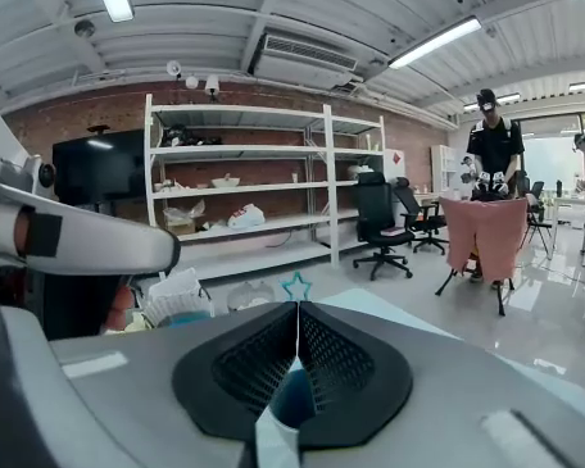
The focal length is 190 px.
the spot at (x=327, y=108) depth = 2.04m
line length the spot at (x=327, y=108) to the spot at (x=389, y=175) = 1.36m
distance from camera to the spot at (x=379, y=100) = 2.77m
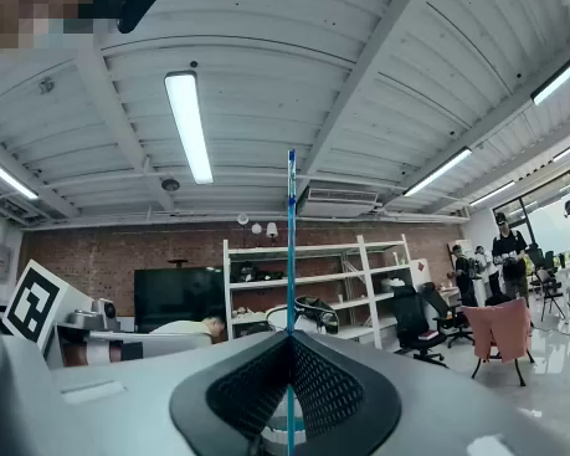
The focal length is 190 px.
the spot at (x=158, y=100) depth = 1.31m
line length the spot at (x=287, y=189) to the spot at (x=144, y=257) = 2.55m
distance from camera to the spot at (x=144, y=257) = 2.59m
